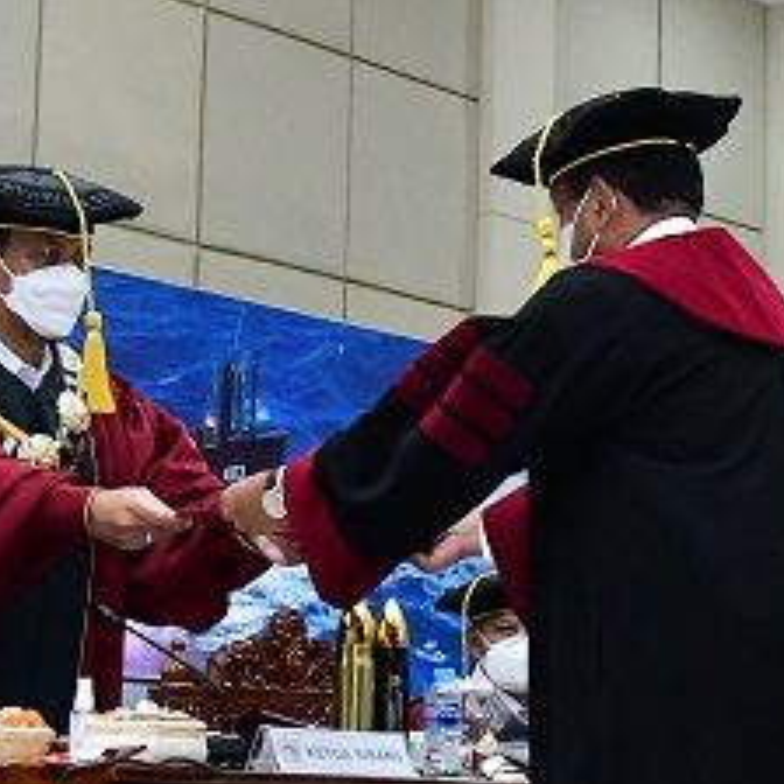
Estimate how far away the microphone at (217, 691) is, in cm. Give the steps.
Edges: (93, 605), (304, 726)
Real size parallel to the image plane ~ 39.3 cm
Size in the image = sqrt((304 - 93)**2 + (726 - 605)**2) = 243 px
Focal length ~ 2440 px
Depth = focal length * real size / size in the image = 2440 * 39.3 / 243 = 394.6 cm
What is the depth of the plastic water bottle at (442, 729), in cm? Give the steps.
Edges: (444, 668), (444, 776)
Real size parallel to the image plane ~ 17.3 cm
Size in the image = 776 - 668 = 108 px
Depth = focal length * real size / size in the image = 2440 * 17.3 / 108 = 390.9 cm
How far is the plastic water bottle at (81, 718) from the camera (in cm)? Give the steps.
Edges: (80, 676), (83, 759)
Real size parallel to the image plane ~ 10.9 cm
Size in the image = sqrt((83 - 80)**2 + (759 - 676)**2) = 83 px
Depth = focal length * real size / size in the image = 2440 * 10.9 / 83 = 320.4 cm
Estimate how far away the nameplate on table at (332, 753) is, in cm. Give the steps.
Edges: (255, 748), (412, 757)
Real size parallel to the image plane ~ 22.1 cm
Size in the image = sqrt((412 - 255)**2 + (757 - 748)**2) = 157 px
Depth = focal length * real size / size in the image = 2440 * 22.1 / 157 = 343.5 cm
